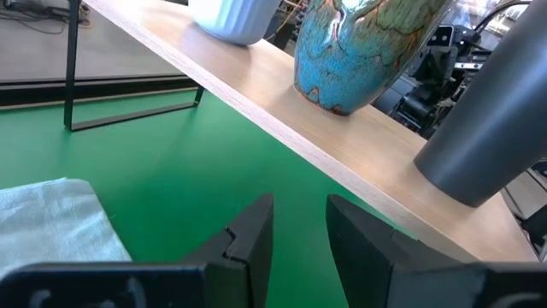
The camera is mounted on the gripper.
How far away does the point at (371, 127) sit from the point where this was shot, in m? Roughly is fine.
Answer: Estimated at 0.27 meters.
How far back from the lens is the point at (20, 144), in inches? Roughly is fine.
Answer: Around 11 inches.
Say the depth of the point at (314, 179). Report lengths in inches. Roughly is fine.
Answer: It's about 18 inches away.
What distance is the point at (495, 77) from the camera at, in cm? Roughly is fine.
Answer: 18 centimeters, roughly.
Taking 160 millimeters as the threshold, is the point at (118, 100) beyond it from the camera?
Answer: yes
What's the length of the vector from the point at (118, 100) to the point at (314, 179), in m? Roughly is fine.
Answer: That's roughly 0.32 meters.
